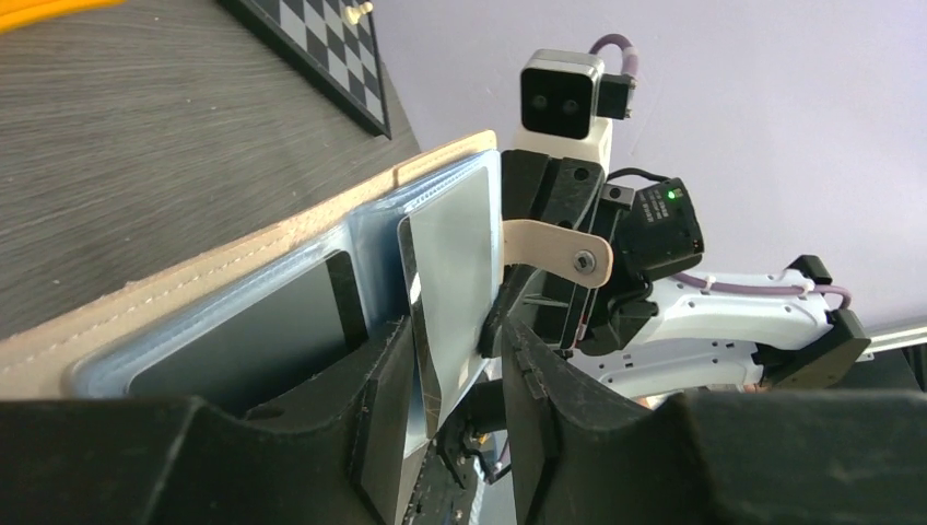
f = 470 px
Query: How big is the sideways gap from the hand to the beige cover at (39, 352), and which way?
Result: left by 0.057 metres
